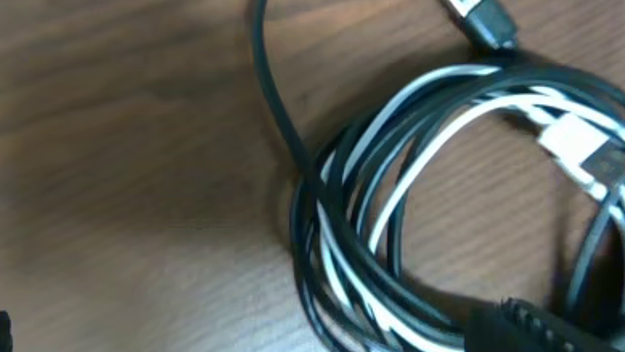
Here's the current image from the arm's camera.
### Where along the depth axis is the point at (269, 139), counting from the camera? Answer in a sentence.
The range from the camera to the point at (269, 139) is 18.7 cm.

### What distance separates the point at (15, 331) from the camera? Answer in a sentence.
The z-distance from the camera to the point at (15, 331) is 16.6 cm.

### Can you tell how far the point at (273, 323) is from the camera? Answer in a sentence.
The point at (273, 323) has a depth from the camera of 18.2 cm.

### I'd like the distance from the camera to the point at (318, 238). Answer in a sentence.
From the viewpoint of this photo, the point at (318, 238) is 18.0 cm away.

